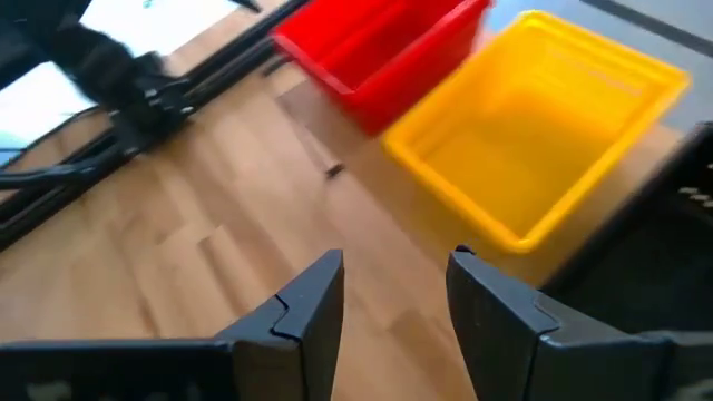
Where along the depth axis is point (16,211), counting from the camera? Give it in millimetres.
570
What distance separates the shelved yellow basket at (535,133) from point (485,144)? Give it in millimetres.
39
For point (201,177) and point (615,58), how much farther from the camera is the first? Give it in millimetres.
310
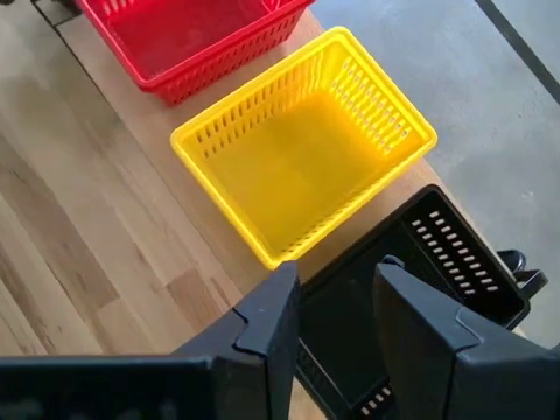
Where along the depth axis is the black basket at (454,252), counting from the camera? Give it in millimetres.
279
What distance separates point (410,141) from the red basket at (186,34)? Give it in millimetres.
218
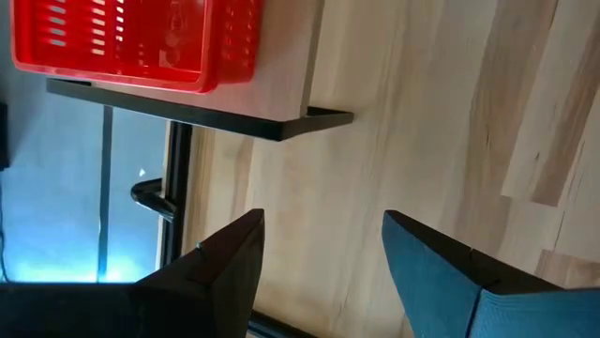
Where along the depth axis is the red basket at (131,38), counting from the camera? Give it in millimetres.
233
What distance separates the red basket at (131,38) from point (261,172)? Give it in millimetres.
192
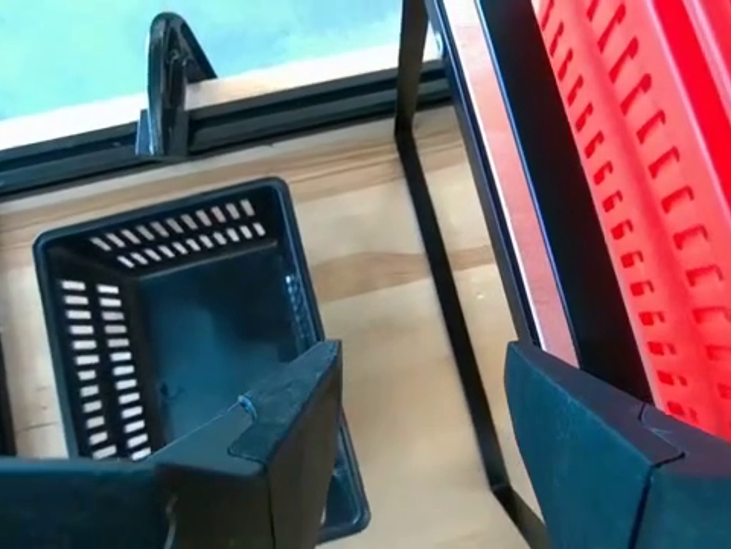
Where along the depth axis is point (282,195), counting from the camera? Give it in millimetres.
222
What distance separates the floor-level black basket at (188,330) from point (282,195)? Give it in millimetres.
96
